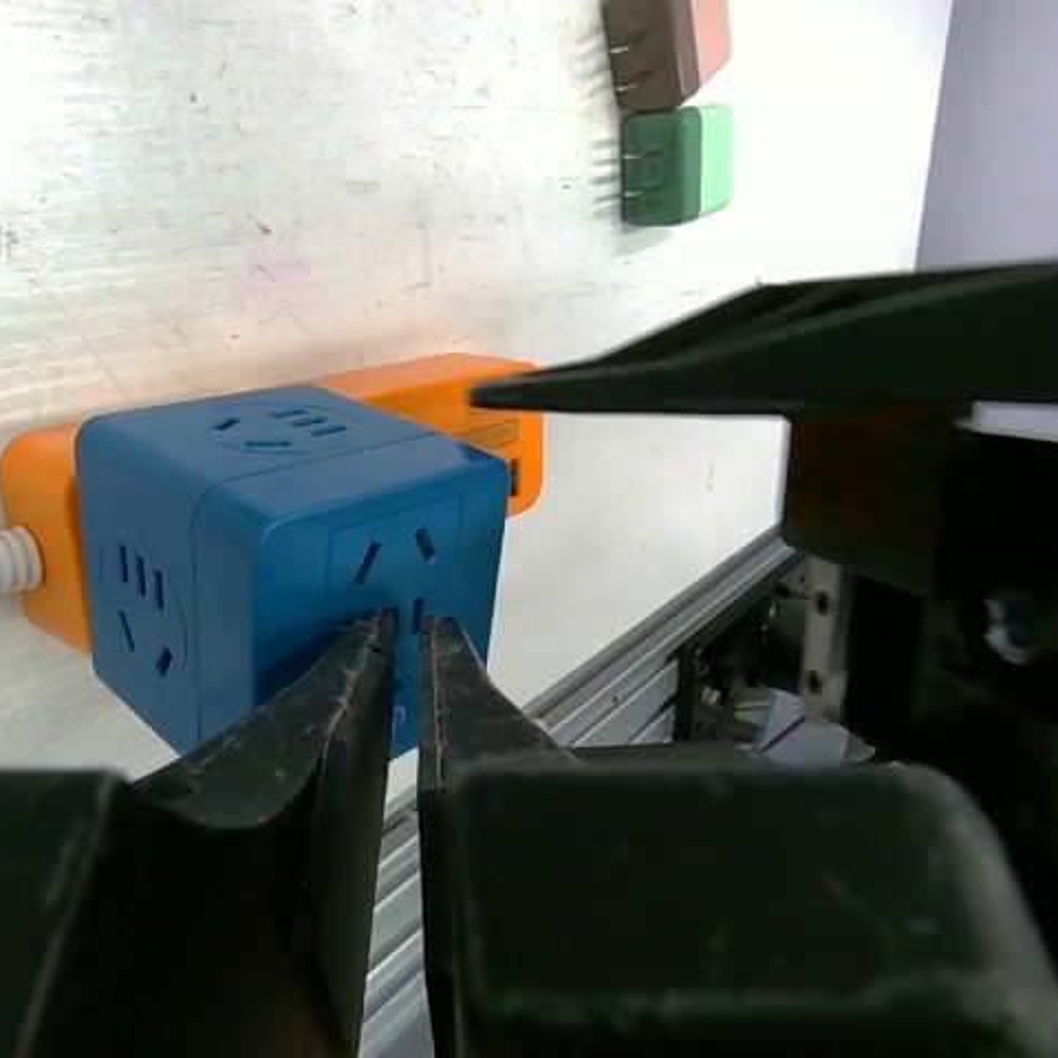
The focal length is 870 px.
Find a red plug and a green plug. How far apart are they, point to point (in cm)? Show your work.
Red plug: at (664, 47), depth ≈ 29.9 cm
Green plug: at (677, 166), depth ≈ 31.9 cm
Gap across the image ≈ 3.5 cm
Depth gap = 31.9 - 29.9 = 2.0 cm
Straight-line distance = √(gap across the image² + depth gap²) = √(3.5² + 2.0²) = 4.0 cm
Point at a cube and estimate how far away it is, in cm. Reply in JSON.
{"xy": [276, 552], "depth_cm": 12.8}
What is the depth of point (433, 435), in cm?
17.0
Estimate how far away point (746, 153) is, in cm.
40.6
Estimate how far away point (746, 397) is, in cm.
14.9
